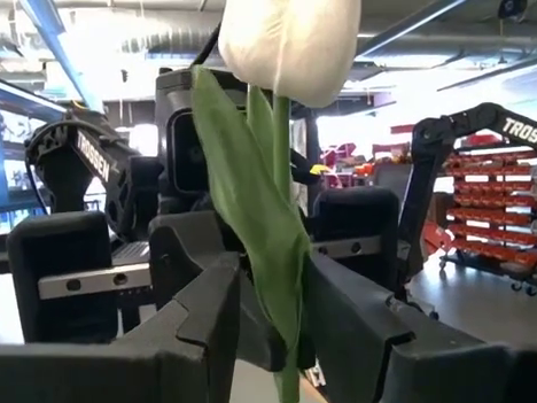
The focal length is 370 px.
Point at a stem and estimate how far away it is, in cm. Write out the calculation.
Position in the image: (280, 102)
Edge pixels: (281, 96), (282, 196)
Size in pixels = √((282 - 281)² + (196 - 96)²) = 100 px
Physical size ≈ 2.8 cm
Distance = focal length × physical size / size in pixels = 370 × 2.8 / 100 = 10.4 cm
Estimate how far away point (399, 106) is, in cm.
534.7
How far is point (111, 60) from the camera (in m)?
4.31
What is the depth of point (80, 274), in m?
0.17
